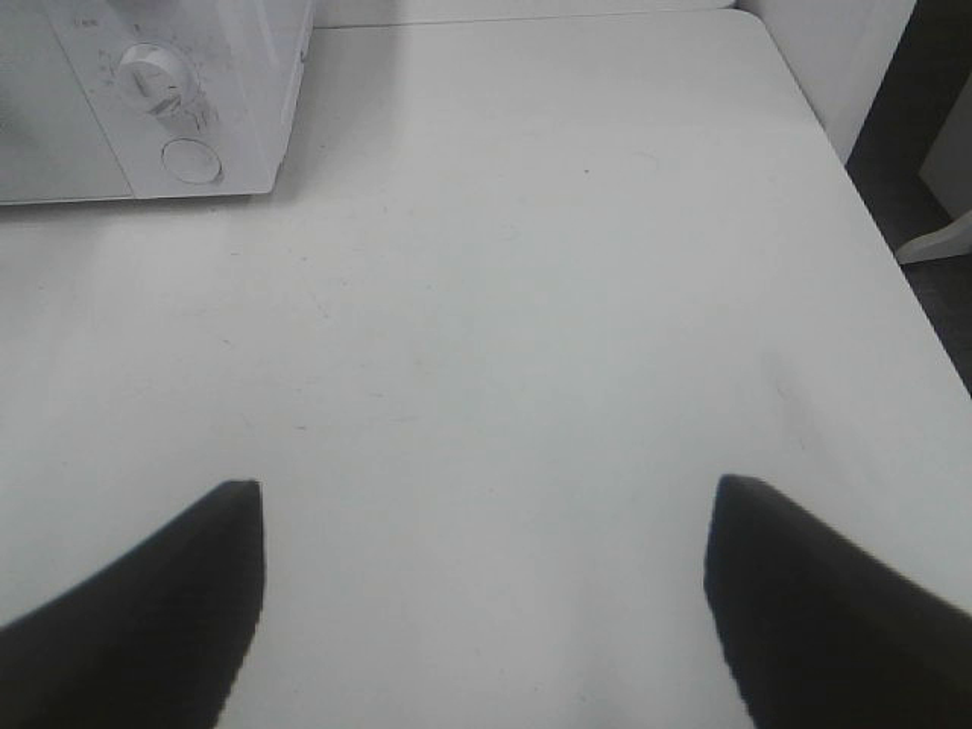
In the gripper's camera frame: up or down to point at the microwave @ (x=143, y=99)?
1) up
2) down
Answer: 1) up
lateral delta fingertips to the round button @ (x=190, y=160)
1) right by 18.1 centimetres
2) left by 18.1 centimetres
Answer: 2) left by 18.1 centimetres
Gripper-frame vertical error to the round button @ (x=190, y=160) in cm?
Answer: up by 0.2 centimetres
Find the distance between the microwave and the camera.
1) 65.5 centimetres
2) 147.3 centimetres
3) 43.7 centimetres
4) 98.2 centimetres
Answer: 3) 43.7 centimetres
